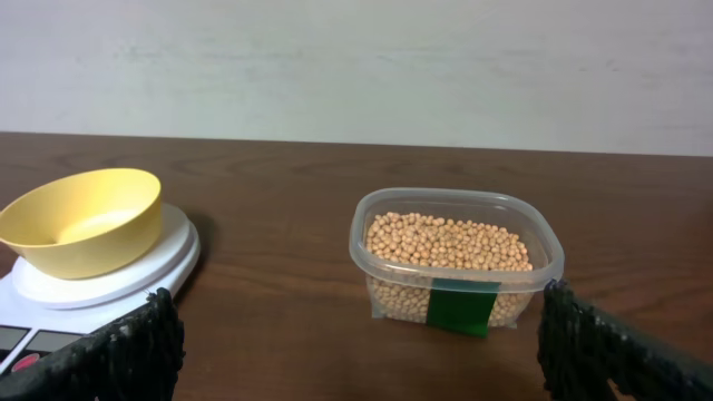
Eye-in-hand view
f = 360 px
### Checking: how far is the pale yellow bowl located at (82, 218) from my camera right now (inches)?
The distance between the lens and the pale yellow bowl located at (82, 218) is 13.3 inches.

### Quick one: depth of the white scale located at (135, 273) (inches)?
From the lens, the white scale located at (135, 273) is about 11.6 inches away.

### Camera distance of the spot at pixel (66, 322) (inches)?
The spot at pixel (66, 322) appears at a camera distance of 11.0 inches.

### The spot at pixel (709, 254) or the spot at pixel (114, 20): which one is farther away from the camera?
Checking the spot at pixel (709, 254) against the spot at pixel (114, 20), the farther from the camera turns out to be the spot at pixel (114, 20).

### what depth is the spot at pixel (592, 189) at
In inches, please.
The distance from the camera to the spot at pixel (592, 189) comes out to 18.5 inches.

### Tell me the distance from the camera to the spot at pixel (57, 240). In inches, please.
The distance between the lens and the spot at pixel (57, 240) is 12.5 inches.

